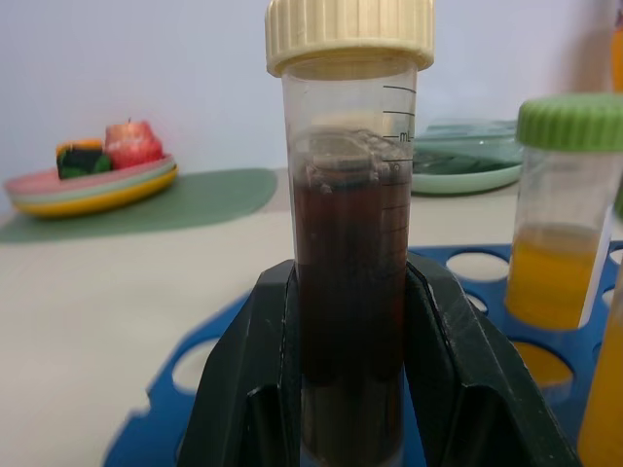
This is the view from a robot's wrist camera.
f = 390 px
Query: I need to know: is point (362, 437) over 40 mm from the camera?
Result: Yep
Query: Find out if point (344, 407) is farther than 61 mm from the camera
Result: Yep
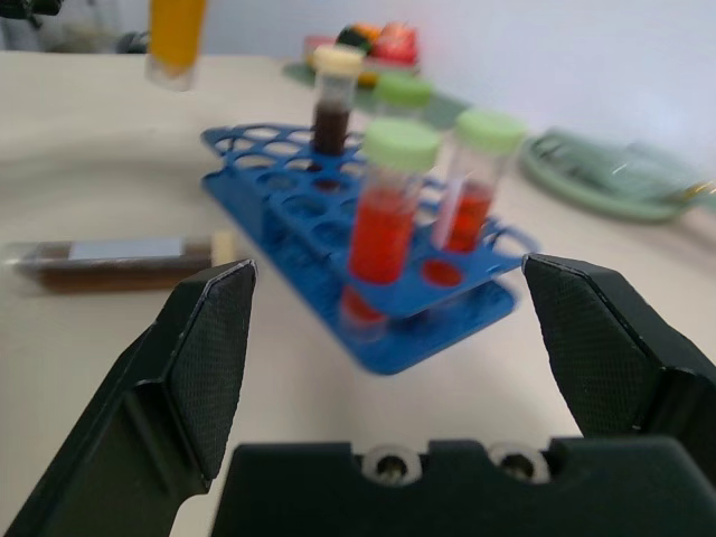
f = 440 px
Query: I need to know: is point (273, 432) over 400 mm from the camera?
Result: Nope
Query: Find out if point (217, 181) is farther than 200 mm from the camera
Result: Yep
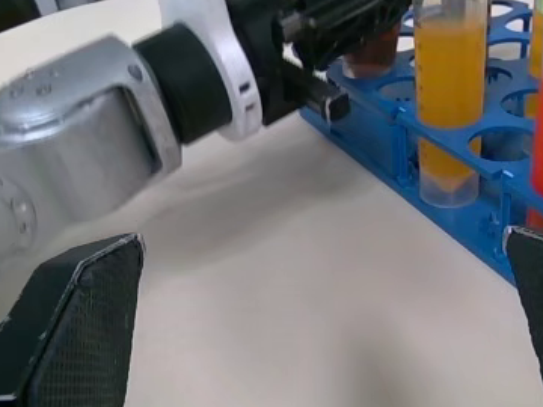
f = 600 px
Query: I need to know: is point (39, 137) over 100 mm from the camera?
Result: Yep
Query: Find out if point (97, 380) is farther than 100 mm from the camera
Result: Nope
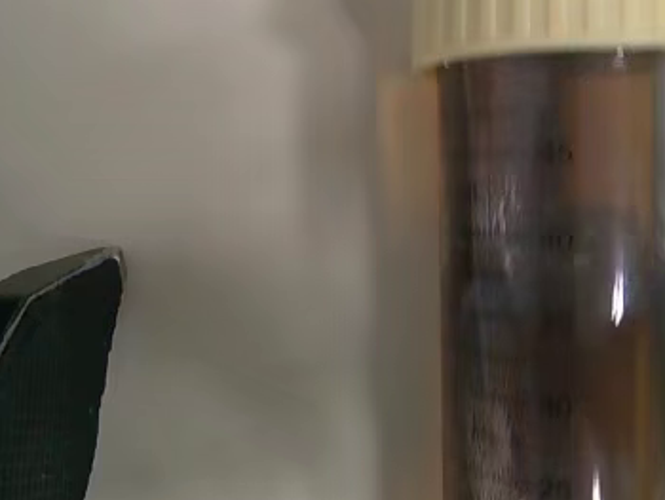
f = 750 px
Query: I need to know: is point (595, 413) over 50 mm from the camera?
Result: Yep
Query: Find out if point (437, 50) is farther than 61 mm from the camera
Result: Yep
